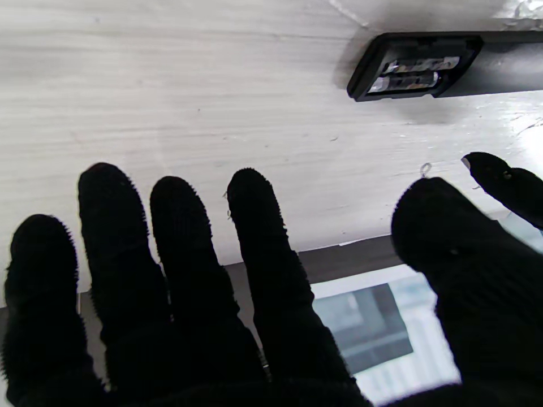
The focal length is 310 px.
- Is the spot at pixel (374,316) more remote from the camera than the spot at pixel (320,50)? Yes or no?
- Yes.
- Which object, the spot at pixel (57,154) or the spot at pixel (517,108), has more distance to the camera?
- The spot at pixel (517,108).
- For my depth test, please say which of the spot at pixel (402,16) and the spot at pixel (256,118) is the farther object.
- The spot at pixel (256,118).
